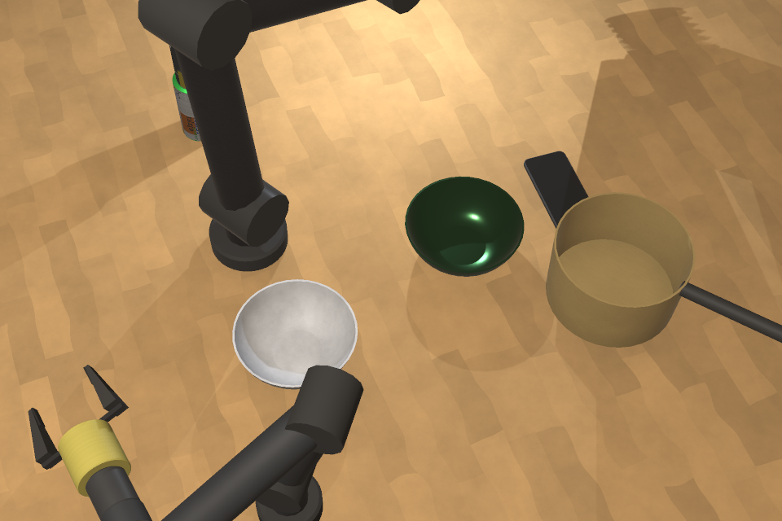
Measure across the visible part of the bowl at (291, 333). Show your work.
Real size ≈ 17.4 cm
Edges: (238, 359), (349, 305)
Size in the image = sqrt((349 - 238)^2 + (359 - 305)^2) = 123 px
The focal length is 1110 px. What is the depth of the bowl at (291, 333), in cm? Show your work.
Depth = focal length * real size / size in the image = 1110 * 17.4 / 123 = 157.0 cm
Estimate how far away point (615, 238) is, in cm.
171.8
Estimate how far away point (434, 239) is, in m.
1.715
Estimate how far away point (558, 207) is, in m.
1.750
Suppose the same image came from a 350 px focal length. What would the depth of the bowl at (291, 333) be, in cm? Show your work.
Depth = focal length * real size / size in the image = 350 * 17.4 / 123 = 49.5 cm
